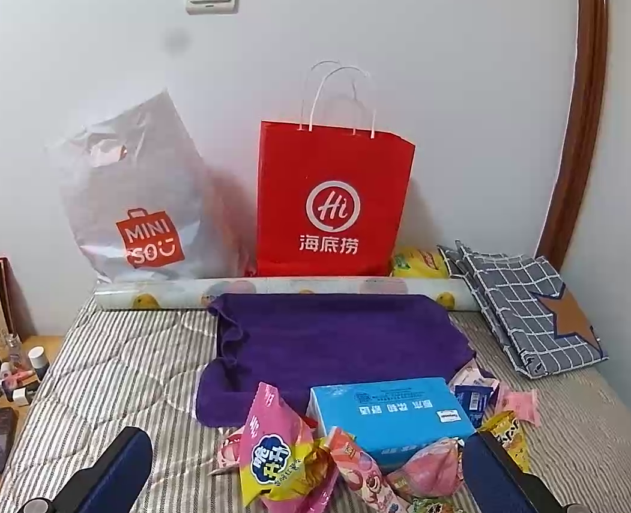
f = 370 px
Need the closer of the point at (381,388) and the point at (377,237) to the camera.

point at (381,388)

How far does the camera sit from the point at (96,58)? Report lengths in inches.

20.3

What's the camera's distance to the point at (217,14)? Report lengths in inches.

20.9

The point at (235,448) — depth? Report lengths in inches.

11.7

